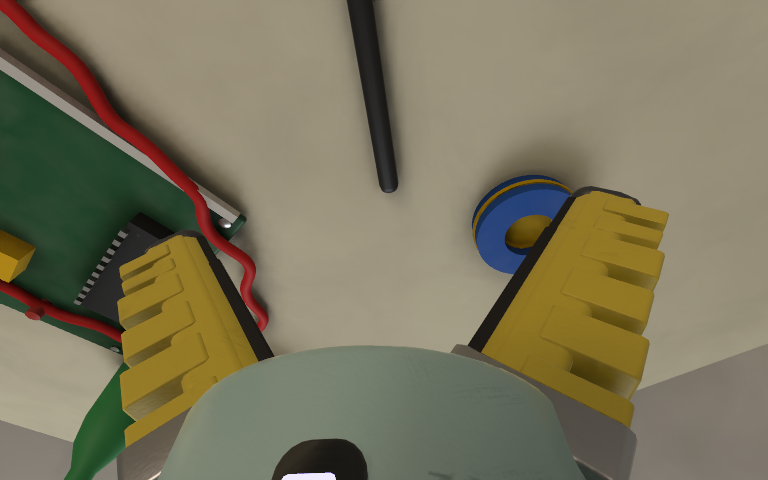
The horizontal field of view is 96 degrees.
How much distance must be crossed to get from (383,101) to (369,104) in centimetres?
1.1

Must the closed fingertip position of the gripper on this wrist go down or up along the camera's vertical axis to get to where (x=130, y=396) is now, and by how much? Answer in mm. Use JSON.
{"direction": "down", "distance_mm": 27}

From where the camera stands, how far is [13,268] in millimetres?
363

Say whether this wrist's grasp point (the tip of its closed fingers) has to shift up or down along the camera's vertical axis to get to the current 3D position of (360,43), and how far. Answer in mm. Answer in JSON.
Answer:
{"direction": "up", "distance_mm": 141}

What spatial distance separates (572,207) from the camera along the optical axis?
9.6 cm

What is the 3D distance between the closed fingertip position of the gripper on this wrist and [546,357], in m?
0.067

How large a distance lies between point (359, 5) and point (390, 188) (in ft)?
0.457

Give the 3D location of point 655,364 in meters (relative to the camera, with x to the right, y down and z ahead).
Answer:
(0.388, 0.178, 0.497)

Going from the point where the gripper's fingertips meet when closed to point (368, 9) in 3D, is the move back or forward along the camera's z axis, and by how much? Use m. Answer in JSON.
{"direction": "forward", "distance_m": 0.116}

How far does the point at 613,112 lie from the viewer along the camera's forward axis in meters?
0.288

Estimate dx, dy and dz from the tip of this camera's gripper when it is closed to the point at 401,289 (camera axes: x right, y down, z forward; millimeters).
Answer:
(21, 57, 299)

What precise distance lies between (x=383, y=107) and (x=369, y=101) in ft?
0.039

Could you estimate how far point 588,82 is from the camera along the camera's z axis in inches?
10.80

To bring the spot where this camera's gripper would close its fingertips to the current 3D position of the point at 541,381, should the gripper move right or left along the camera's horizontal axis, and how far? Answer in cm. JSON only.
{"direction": "right", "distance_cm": 2.6}

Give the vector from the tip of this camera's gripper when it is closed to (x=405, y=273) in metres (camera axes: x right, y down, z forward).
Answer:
(0.025, 0.037, 0.283)

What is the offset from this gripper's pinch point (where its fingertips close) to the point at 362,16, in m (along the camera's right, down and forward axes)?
(-0.014, -0.154, 0.117)

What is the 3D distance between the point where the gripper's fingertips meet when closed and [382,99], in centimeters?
18.8

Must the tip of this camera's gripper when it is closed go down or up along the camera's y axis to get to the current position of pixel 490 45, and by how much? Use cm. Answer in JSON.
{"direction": "up", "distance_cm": 14.8}

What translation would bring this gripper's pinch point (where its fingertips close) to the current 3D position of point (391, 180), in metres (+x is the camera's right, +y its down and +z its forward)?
(0.007, -0.055, 0.192)

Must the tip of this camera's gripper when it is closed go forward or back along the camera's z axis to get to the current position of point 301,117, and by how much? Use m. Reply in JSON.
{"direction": "forward", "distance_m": 0.177}
